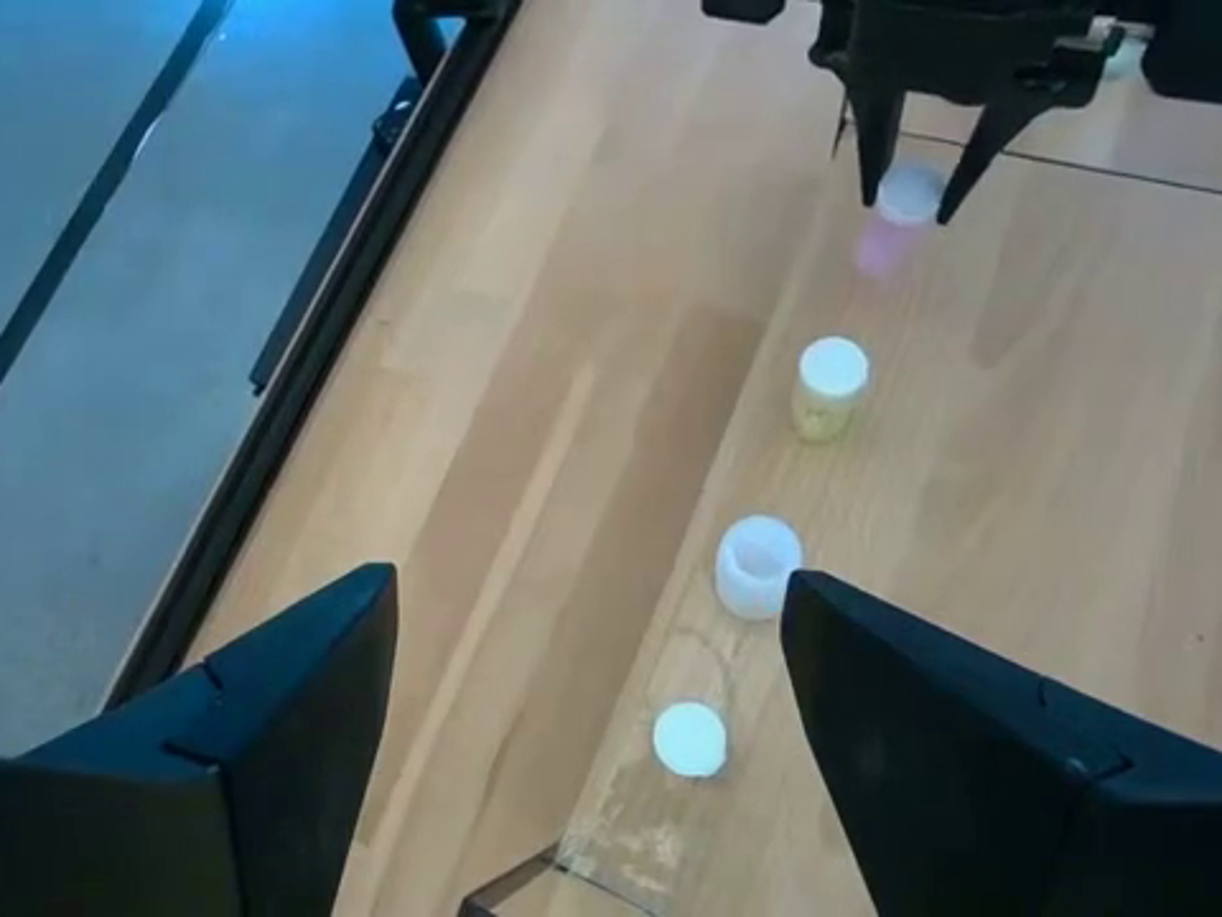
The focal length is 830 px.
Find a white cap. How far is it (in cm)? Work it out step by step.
Pixel: (691, 729)
Edges: (688, 701), (688, 775)
Apparent size = 775 - 701 = 74 px
Physical size ≈ 2.6 cm
Distance from the camera = focal length · physical size / apparent size = 830 · 2.6 / 74 = 29.2 cm
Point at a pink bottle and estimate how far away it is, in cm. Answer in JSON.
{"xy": [910, 187], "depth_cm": 34.5}
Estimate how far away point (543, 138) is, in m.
0.54
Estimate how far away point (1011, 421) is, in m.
0.38
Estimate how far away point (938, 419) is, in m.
0.38
